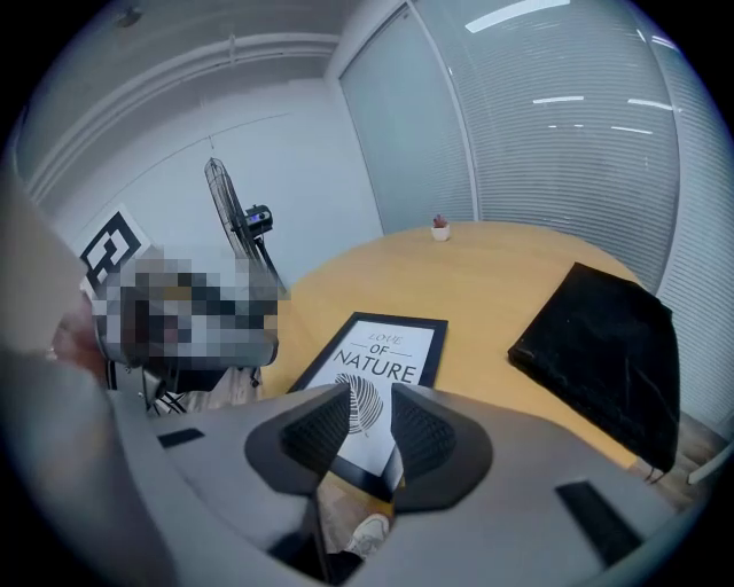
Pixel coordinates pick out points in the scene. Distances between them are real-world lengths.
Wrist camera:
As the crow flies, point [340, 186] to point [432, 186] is 98.6 centimeters.
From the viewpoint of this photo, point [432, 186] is 110.5 centimeters away.
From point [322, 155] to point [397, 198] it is 91.3 centimeters.
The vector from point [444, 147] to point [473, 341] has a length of 127.0 centimeters.
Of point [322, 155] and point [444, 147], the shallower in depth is point [444, 147].
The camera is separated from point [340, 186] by 162.0 centimeters.
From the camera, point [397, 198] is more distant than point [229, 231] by 67.8 centimeters.
